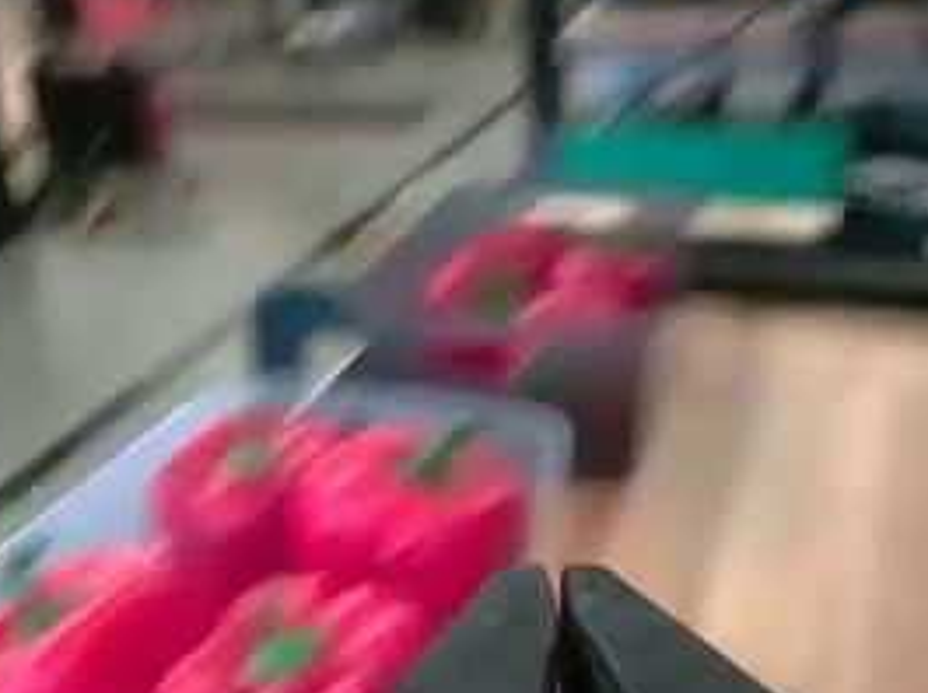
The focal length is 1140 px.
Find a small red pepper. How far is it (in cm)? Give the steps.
Pixel: (407, 509)
Edge pixels: (295, 521), (527, 521)
Size in the image = 527 - 295 = 232 px
True size ≈ 7.1 cm
Distance = focal length * true size / size in the image = 1140 * 7.1 / 232 = 34.9 cm
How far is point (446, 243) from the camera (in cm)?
59.2
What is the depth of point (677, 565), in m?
0.445
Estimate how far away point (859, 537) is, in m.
0.455
